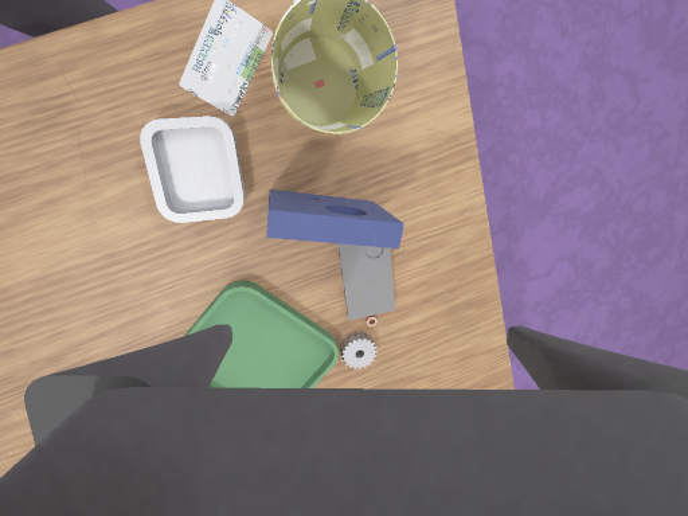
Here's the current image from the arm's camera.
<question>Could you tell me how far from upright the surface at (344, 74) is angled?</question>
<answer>90 deg</answer>
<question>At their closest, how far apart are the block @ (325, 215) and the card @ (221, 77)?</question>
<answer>8 centimeters</answer>
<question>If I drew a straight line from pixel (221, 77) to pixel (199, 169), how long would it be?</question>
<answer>9 centimeters</answer>
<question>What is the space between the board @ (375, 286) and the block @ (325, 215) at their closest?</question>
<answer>1 centimeter</answer>
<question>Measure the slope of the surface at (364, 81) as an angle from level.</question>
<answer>82 deg</answer>
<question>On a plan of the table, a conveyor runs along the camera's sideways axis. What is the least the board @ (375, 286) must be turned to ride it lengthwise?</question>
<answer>83 deg</answer>
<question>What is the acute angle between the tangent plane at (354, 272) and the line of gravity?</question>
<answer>90 deg</answer>
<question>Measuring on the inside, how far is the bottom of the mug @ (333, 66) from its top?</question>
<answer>10 centimeters</answer>
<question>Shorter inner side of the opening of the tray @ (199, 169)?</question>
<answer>6 centimeters</answer>
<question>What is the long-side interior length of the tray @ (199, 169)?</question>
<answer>8 centimeters</answer>
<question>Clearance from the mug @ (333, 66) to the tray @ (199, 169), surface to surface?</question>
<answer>5 centimeters</answer>
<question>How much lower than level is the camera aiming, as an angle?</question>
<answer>67 deg</answer>
